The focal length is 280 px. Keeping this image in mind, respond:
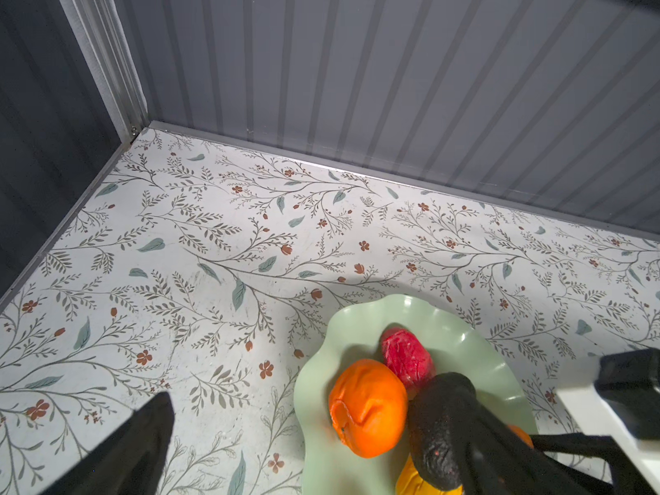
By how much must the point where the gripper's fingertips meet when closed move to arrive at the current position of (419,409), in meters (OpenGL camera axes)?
(0.083, -0.079, -0.150)

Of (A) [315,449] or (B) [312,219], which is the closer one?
(A) [315,449]

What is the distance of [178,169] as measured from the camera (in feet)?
1.374

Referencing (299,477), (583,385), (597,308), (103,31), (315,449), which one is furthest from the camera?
(597,308)

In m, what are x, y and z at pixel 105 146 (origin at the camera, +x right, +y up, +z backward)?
(-0.381, 0.160, -0.442)

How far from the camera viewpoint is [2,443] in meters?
0.219

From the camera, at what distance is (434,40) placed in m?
0.383

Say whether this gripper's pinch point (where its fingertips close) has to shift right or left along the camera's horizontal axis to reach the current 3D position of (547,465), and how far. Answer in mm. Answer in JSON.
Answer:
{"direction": "right", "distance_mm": 57}

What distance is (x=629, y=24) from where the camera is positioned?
14.22 inches

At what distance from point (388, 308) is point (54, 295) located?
368mm

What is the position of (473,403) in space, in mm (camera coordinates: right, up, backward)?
(43, -44, -87)

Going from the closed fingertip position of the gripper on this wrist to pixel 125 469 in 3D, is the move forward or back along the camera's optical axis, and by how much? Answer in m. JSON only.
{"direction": "back", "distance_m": 0.027}

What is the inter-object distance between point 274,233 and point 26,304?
28.5 centimetres

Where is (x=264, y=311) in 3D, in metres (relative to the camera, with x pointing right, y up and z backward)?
(-0.080, -0.073, -0.332)

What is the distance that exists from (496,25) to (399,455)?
48.5cm

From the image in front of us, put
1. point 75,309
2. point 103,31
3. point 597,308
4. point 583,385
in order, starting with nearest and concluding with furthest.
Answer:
point 583,385 → point 75,309 → point 103,31 → point 597,308

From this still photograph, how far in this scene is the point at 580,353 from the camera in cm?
40.0

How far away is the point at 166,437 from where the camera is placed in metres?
0.087

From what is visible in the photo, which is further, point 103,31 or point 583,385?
point 103,31

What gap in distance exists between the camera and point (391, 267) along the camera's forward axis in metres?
0.408

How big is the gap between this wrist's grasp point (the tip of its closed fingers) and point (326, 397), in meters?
0.184

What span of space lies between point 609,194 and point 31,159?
0.924 meters

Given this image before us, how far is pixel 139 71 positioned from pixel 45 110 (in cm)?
15.7

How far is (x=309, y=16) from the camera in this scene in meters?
0.368

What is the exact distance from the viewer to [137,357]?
27.5cm

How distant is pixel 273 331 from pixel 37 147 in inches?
14.64
